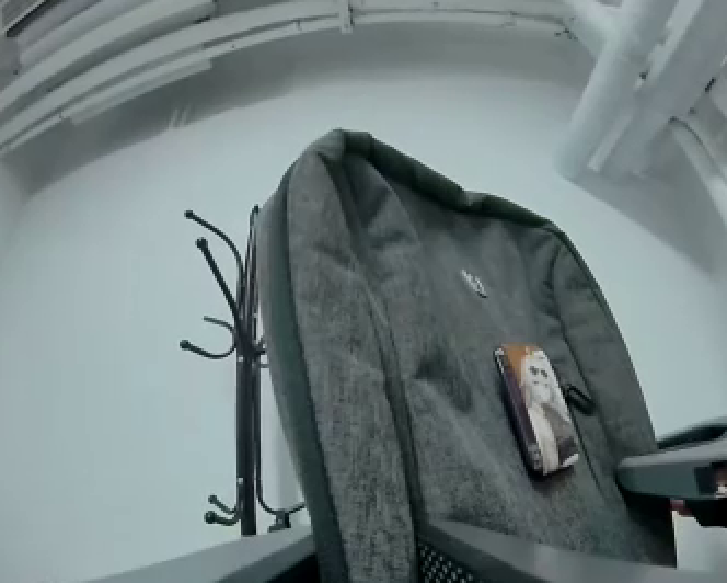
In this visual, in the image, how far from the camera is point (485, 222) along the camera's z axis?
0.857 ft

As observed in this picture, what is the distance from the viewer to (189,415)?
861mm

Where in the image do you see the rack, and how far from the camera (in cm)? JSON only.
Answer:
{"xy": [244, 356], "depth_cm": 63.7}

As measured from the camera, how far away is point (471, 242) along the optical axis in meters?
0.238

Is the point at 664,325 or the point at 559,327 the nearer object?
the point at 559,327

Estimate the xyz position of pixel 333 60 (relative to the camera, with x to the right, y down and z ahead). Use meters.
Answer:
(-0.156, -1.208, 1.617)

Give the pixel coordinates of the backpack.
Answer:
(421, 380)

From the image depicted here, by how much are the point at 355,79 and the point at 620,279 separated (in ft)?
4.620

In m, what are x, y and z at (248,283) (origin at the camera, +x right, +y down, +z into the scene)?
(-0.256, -0.022, 0.728)

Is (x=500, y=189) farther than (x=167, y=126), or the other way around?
(x=167, y=126)

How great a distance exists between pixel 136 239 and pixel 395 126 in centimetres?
111.4

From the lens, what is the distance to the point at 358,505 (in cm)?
7.5

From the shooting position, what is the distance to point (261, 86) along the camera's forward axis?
1572 millimetres

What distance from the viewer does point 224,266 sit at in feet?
3.534

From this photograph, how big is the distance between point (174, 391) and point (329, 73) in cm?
157.2

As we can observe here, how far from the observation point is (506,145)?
4.043ft

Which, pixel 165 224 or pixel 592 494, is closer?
pixel 592 494

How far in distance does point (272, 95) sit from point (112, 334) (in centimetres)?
126.7

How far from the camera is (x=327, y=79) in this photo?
1530 mm
